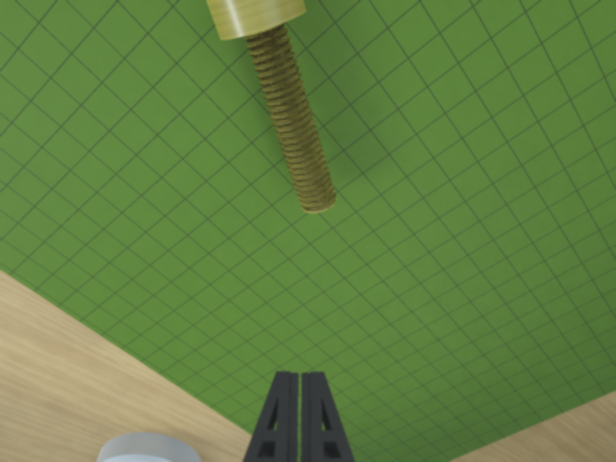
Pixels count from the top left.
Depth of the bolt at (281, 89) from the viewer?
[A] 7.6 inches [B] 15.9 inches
A
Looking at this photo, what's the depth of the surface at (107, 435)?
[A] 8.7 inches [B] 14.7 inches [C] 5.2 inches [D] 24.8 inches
B
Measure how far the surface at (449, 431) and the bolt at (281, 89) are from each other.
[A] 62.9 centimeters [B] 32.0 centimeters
B
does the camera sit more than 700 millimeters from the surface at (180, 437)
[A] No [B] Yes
A
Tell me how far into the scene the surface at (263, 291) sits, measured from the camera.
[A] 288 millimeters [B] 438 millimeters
A
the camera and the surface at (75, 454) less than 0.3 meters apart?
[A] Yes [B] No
B
